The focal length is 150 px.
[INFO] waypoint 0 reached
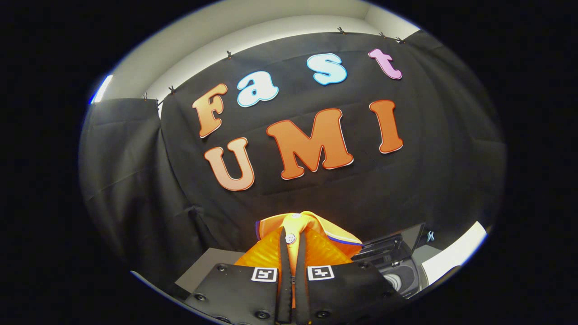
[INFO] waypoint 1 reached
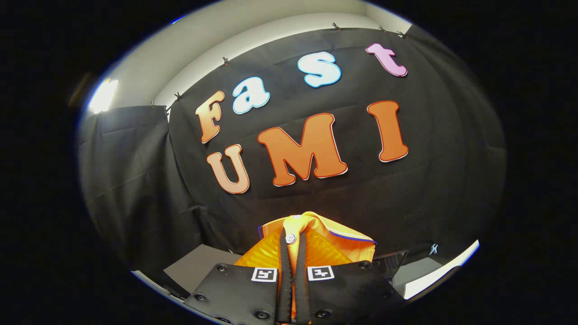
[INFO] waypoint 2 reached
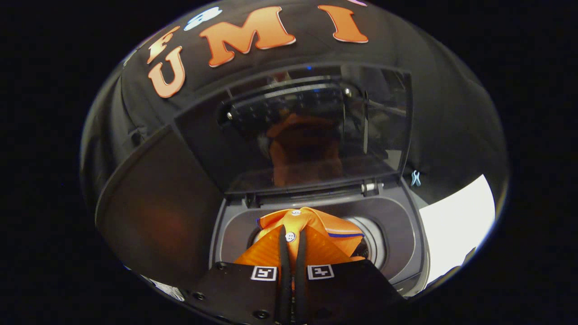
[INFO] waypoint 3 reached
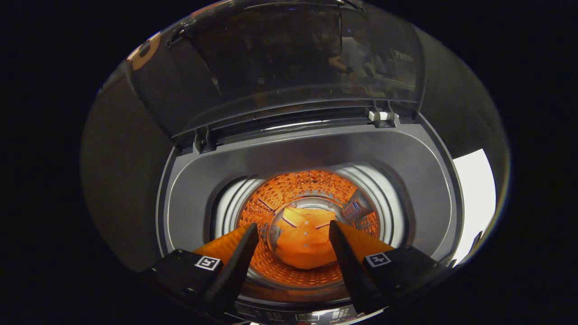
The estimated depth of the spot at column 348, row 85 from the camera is 0.156 meters.
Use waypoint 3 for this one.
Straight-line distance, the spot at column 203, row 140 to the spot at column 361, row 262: 0.247 meters.
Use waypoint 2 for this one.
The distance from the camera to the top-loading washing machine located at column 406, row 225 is 0.172 meters.
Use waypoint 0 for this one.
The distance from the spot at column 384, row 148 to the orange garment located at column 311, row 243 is 0.751 meters.
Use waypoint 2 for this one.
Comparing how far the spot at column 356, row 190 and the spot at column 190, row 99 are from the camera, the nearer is the spot at column 356, row 190.
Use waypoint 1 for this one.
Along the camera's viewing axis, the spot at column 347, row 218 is 0.700 meters out.
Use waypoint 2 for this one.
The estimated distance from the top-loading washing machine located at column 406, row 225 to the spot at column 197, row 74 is 0.952 meters.
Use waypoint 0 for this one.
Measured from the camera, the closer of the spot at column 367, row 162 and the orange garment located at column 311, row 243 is the orange garment located at column 311, row 243.
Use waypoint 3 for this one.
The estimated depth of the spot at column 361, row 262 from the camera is 0.065 meters.
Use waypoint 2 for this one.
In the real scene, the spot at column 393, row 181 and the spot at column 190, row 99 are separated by 0.908 meters, point to point.
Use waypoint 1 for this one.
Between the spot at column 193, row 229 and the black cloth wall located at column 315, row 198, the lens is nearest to the black cloth wall located at column 315, row 198.
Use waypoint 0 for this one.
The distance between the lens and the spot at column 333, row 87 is 0.629 meters.
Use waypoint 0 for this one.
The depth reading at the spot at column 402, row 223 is 0.743 meters.
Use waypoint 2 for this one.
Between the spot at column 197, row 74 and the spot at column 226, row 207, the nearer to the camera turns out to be the spot at column 226, row 207.
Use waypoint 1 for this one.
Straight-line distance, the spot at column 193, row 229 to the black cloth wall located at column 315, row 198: 1.013 meters.
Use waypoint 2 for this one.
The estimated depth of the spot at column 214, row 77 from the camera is 0.471 meters.
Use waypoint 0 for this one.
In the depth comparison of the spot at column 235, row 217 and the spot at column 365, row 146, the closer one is the spot at column 365, row 146.
